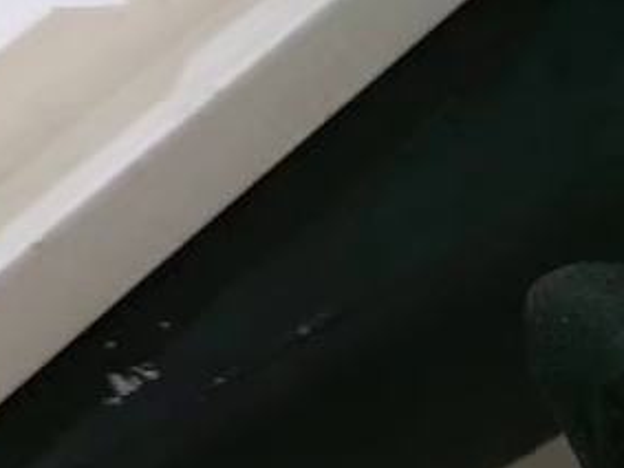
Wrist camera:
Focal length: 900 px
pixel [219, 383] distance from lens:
20.1 cm.
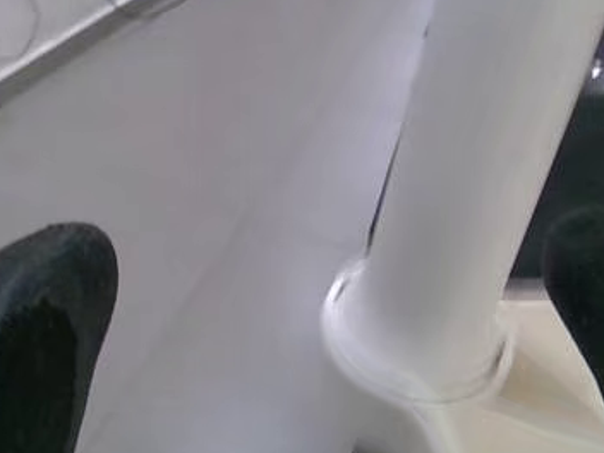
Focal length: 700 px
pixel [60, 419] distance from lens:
7.9 cm.
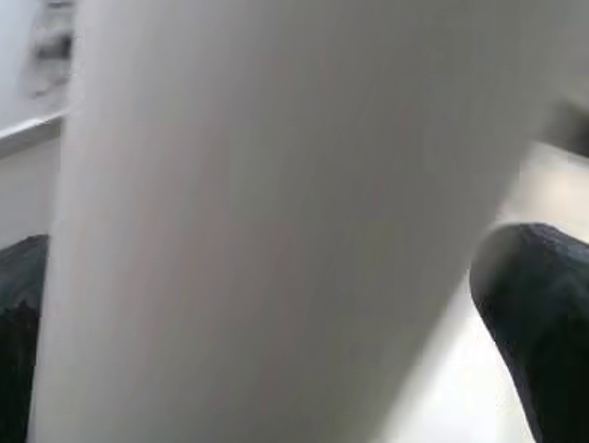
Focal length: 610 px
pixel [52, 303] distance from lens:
6.6 cm.
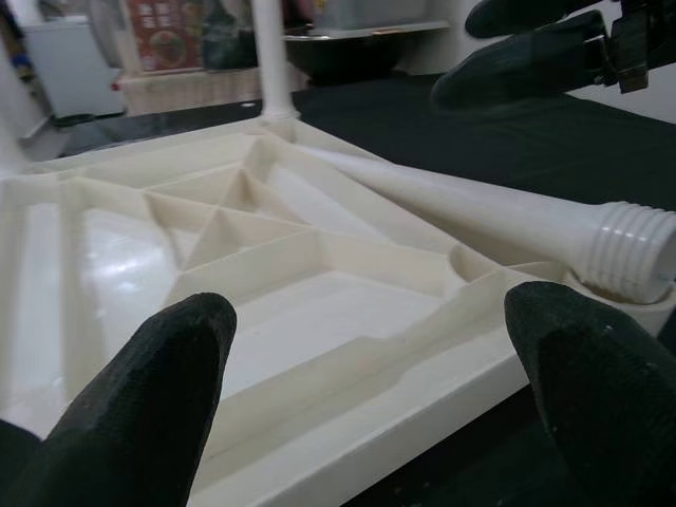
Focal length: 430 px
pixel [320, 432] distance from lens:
17.4 cm.
